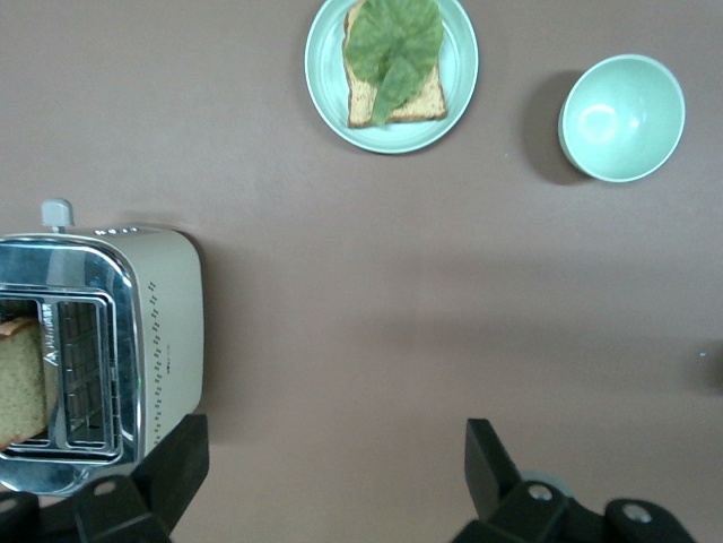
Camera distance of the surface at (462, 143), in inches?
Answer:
~21.1 inches
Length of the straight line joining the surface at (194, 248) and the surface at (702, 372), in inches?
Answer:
~27.2 inches
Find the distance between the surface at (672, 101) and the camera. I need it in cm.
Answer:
~48.4 centimetres
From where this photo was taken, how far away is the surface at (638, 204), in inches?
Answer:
~21.6 inches
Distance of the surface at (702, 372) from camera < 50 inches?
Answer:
yep
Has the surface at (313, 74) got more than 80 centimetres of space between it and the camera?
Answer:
nope
